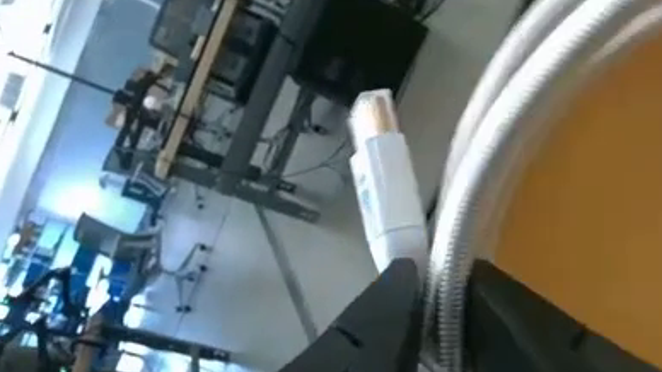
[request] What's farther from the viewpoint: pixel (x=87, y=183) or the white coil at (x=441, y=273)?
[reply] Pixel (x=87, y=183)
[request] What's farther from the viewpoint: pixel (x=615, y=122) or pixel (x=46, y=181)?
[reply] Pixel (x=46, y=181)
[request] What's farther from the viewpoint: pixel (x=94, y=164) or pixel (x=263, y=302)?
[reply] Pixel (x=94, y=164)
[request] What's farther from the viewpoint: pixel (x=652, y=335) or pixel (x=111, y=296)?
[reply] Pixel (x=111, y=296)
[request] Straight-line distance, the white coil at (x=441, y=273) to pixel (x=652, y=335)?
[reply] 0.08 m
[request] In three-dimensional space, how far apart are pixel (x=87, y=183) and pixel (x=111, y=296)?
[reply] 0.81 m
[request] How far do you reckon pixel (x=94, y=164) is from pixel (x=615, y=122)?
[reply] 4.26 m
